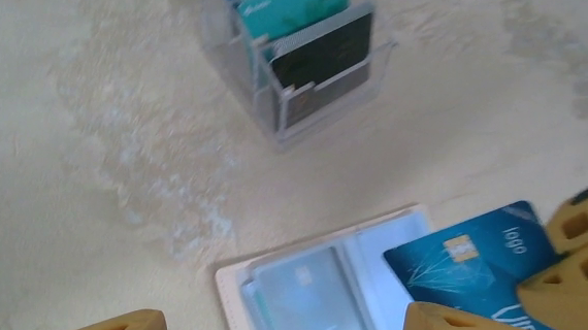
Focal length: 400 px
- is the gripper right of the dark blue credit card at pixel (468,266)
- no
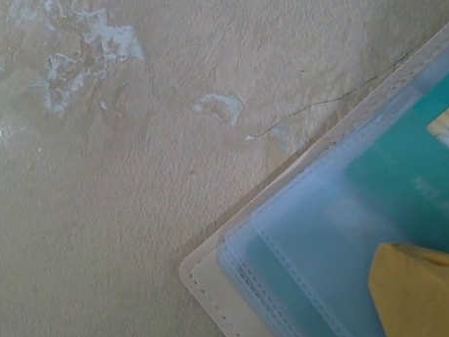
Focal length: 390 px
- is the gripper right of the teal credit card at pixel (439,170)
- no
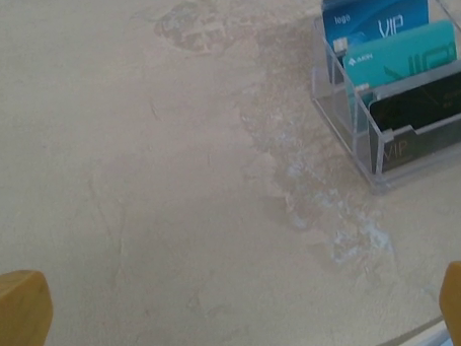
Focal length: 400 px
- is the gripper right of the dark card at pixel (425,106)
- no
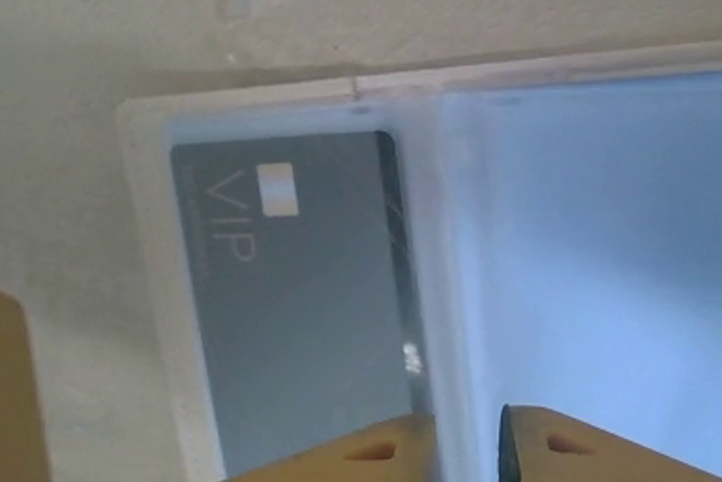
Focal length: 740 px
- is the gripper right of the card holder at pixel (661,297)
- no
